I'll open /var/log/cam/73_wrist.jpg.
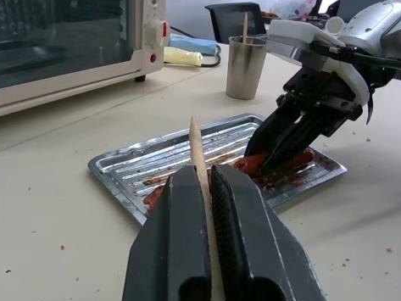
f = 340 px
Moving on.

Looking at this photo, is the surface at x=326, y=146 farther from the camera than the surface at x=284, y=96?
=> Yes.
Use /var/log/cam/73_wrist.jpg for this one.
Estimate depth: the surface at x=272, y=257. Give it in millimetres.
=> 63 millimetres.
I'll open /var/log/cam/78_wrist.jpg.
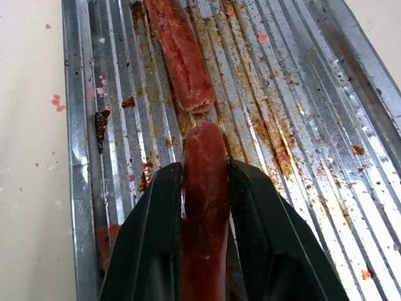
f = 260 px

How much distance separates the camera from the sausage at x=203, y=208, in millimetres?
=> 87 millimetres.
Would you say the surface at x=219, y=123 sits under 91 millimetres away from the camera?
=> No.
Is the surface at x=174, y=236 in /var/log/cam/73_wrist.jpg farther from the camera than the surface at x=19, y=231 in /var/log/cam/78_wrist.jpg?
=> No.
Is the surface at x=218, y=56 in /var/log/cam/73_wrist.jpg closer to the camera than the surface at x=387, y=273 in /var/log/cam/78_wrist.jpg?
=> No.
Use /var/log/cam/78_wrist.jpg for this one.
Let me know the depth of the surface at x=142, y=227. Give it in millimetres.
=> 63 millimetres.
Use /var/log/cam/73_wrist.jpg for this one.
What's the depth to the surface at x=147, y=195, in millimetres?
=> 276 millimetres.
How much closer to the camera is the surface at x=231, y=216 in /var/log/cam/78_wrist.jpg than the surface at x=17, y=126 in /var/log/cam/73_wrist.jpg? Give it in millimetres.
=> 272 millimetres.
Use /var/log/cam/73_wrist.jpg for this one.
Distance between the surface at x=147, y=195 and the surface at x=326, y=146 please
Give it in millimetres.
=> 231 millimetres.
